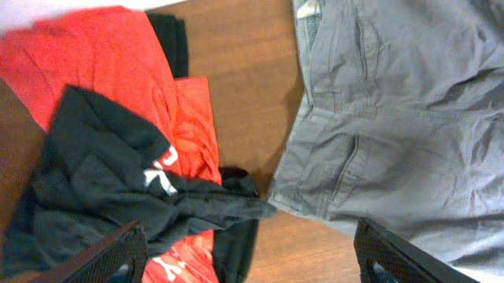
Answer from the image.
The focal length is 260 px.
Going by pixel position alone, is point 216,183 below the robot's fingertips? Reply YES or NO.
NO
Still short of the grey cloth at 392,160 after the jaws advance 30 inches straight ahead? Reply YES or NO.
NO
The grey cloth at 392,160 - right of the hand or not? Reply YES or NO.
YES
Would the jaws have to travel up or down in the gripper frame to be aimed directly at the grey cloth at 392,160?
down
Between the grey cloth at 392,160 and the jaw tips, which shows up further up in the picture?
the grey cloth at 392,160
